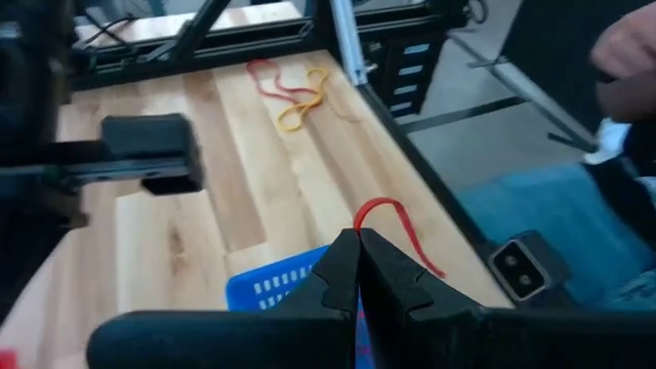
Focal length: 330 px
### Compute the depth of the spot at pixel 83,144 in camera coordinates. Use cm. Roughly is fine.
Around 13 cm.

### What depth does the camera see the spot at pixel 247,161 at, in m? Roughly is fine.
That's 0.38 m.

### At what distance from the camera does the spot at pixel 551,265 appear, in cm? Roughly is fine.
About 26 cm.

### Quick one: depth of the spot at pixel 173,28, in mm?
I'd estimate 529 mm.

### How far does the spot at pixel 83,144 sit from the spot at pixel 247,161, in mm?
244 mm

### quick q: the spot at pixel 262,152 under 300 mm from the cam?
No.

